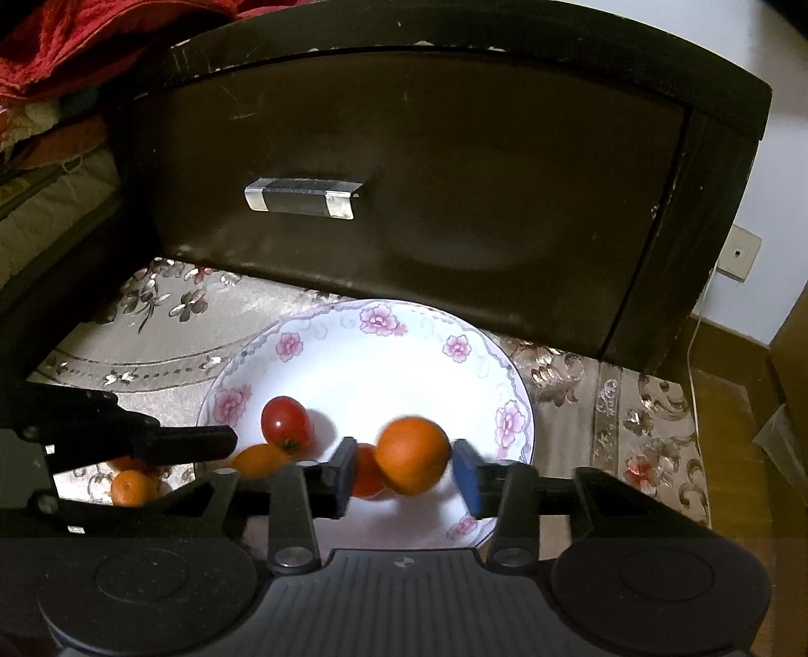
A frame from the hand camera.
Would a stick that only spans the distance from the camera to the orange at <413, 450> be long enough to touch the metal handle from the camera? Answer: no
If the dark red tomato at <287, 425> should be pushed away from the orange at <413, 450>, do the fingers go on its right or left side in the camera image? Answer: right
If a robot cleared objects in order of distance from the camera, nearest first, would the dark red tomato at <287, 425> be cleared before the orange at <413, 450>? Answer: no
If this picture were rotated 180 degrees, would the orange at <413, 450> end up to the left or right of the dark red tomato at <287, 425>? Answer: left
